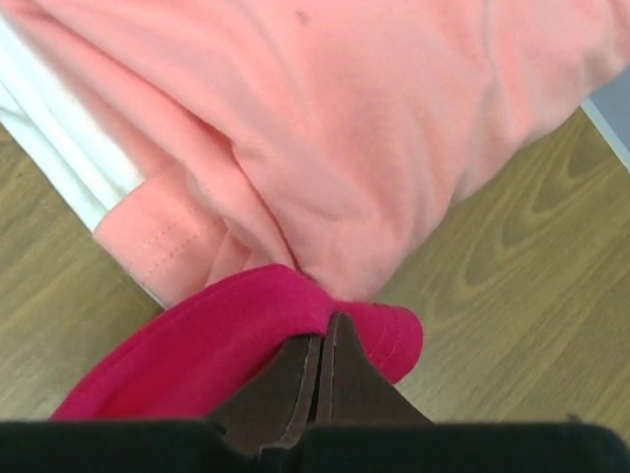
Who's farther from the camera here, the spot at (x=544, y=235) or the spot at (x=89, y=131)?
=> the spot at (x=544, y=235)
So how far is the white t-shirt at (x=27, y=85) from the folded salmon-pink t-shirt at (x=359, y=85) in mm?
=> 108mm
Do you think the white t-shirt at (x=27, y=85) or the spot at (x=588, y=365) is closer to the camera?
=> the white t-shirt at (x=27, y=85)
So how far away from us is the folded salmon-pink t-shirt at (x=359, y=85) in this picture in mm?
=> 167mm
Depth-wise, how much farther is the spot at (x=590, y=381) than the spot at (x=390, y=155) in mm?
=> 89mm
The spot at (x=605, y=74) is less than 100mm from camera, true? True or false?
=> false
